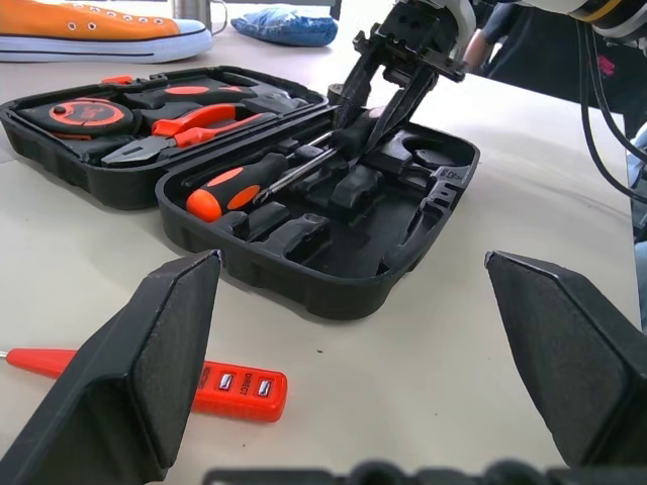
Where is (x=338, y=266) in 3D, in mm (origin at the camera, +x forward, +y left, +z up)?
(211, -8, -12)

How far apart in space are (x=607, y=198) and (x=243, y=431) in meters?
0.38

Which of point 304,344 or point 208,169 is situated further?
point 208,169

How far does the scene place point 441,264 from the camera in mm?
240

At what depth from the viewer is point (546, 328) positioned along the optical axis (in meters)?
0.08

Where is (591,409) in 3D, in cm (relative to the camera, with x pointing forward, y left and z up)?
(6.5, -4.4, -2.7)

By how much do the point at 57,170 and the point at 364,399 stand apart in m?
0.22

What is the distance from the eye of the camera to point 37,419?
0.05 metres

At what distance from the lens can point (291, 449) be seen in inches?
5.36

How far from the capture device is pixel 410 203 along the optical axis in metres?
0.28

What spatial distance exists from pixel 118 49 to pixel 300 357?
495mm

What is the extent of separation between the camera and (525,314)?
8.5 cm

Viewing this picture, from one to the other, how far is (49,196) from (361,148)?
0.687 feet

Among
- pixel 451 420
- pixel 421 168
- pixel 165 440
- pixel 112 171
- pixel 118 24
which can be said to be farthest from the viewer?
pixel 118 24

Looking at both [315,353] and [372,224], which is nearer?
[315,353]

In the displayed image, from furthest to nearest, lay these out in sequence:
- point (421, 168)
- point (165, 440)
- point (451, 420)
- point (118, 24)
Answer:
point (118, 24), point (421, 168), point (451, 420), point (165, 440)

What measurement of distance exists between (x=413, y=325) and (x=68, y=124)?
0.25 m

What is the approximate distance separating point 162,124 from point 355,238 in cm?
16.0

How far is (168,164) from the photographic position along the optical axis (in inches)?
9.14

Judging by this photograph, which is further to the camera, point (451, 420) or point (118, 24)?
point (118, 24)

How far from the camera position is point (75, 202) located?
235 mm

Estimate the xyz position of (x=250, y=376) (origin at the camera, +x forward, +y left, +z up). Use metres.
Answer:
(0.146, 0.026, -0.048)

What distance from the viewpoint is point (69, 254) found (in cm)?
19.8
